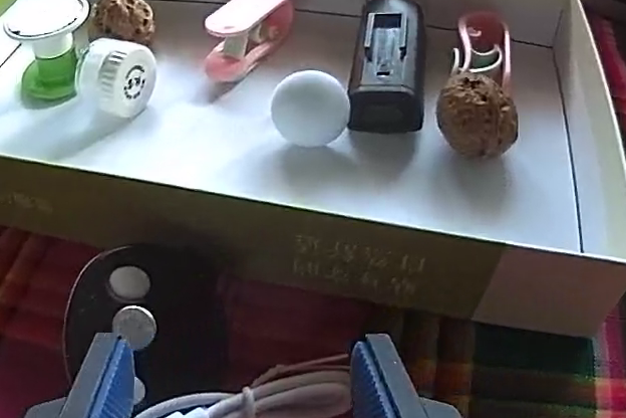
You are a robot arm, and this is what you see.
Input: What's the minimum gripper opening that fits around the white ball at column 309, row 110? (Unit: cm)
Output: 2.5 cm
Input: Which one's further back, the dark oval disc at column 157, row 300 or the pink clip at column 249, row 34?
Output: the pink clip
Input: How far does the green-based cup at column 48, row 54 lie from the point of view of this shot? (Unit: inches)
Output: 9.0 in
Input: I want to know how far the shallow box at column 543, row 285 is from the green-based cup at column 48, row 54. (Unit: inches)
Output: 7.5 in
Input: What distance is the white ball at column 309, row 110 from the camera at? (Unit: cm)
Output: 19.8 cm
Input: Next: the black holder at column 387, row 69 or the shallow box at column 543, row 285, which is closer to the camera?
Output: the shallow box
